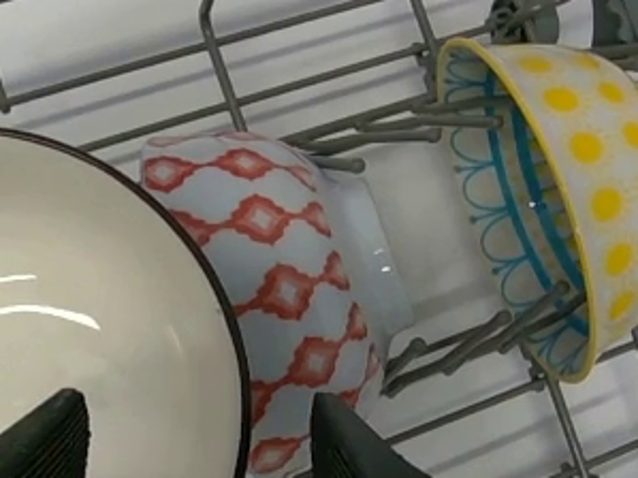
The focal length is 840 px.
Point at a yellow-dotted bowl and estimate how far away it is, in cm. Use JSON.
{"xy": [607, 186], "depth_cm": 22.6}
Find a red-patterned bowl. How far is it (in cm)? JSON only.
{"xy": [297, 250], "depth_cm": 22.3}
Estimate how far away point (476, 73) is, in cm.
29.4
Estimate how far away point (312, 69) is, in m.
0.373
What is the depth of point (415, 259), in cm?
36.7
